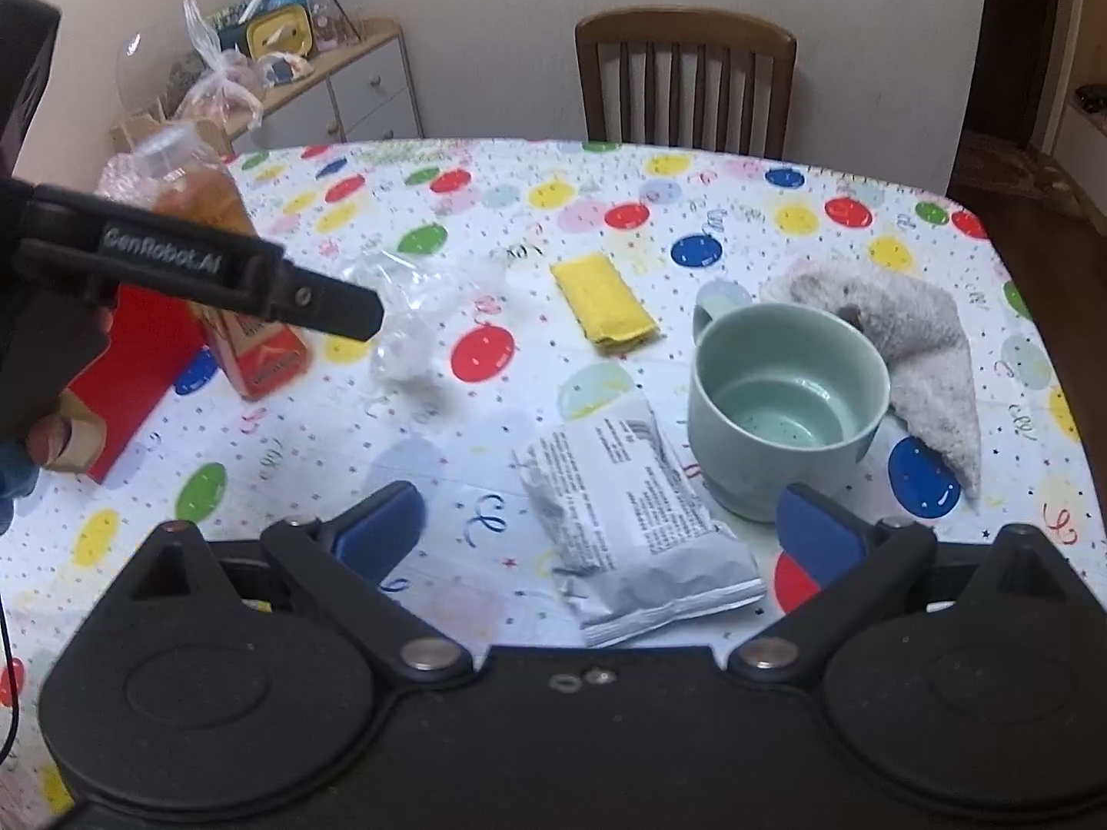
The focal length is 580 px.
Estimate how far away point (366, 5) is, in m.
1.088
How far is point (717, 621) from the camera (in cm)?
22.8
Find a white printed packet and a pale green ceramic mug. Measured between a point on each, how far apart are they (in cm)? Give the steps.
White printed packet: at (643, 550), depth ≈ 21.2 cm
Pale green ceramic mug: at (788, 398), depth ≈ 28.6 cm
Gap in the image plane ≈ 9.6 cm
Depth gap = 28.6 − 21.2 = 7.4 cm
Total distance = √(gap in the image plane² + depth gap²) = √(9.6² + 7.4²) = 12.1 cm
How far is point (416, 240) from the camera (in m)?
0.467
